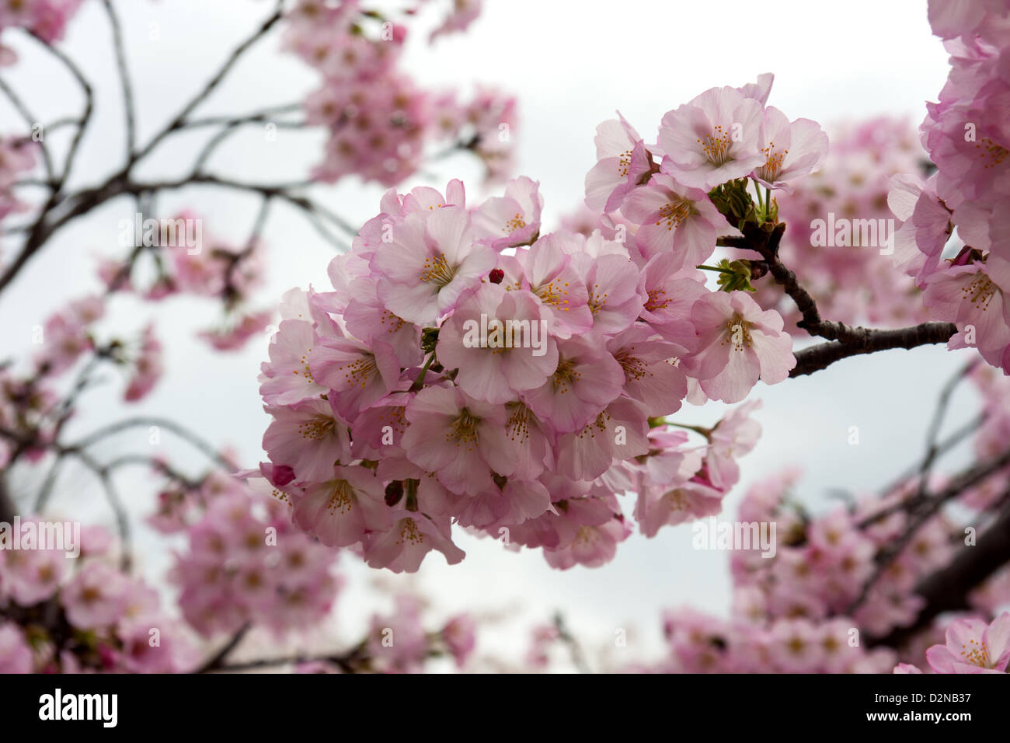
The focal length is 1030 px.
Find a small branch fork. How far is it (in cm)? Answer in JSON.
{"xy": [823, 328], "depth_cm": 31.5}
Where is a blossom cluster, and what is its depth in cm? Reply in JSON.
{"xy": [531, 355], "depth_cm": 26.8}
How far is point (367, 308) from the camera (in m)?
0.278
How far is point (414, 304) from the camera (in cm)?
27.1
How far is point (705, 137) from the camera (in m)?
0.288
